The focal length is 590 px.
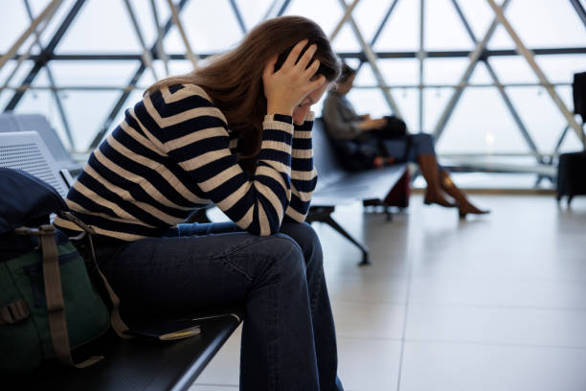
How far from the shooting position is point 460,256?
10.2 ft

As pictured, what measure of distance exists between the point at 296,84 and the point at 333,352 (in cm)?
60

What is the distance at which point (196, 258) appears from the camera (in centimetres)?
114

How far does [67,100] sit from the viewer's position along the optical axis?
622 cm

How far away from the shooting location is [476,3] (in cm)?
656

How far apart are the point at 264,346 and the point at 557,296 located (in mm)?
1701

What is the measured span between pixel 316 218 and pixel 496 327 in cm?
102

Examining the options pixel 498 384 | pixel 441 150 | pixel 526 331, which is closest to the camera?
pixel 498 384

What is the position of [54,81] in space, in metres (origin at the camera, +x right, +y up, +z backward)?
(-2.60, 1.23, -6.46)

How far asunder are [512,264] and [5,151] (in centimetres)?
237

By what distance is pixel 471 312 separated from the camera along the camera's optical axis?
220 cm

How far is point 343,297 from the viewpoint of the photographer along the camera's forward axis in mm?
2457

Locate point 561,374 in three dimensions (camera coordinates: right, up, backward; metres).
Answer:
(0.75, -0.50, -1.66)

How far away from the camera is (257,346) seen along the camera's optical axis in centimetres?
111

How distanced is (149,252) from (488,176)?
5343 millimetres

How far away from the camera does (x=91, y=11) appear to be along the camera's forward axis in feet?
24.8

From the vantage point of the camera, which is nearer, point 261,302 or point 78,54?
point 261,302

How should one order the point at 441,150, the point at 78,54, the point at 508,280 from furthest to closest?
the point at 78,54 → the point at 441,150 → the point at 508,280

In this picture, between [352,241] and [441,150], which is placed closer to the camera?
[352,241]

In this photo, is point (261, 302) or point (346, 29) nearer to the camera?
point (261, 302)

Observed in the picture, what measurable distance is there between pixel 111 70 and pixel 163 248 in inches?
257

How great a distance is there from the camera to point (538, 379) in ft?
5.35

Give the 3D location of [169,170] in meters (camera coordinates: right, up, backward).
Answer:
(-0.26, 0.05, -1.23)
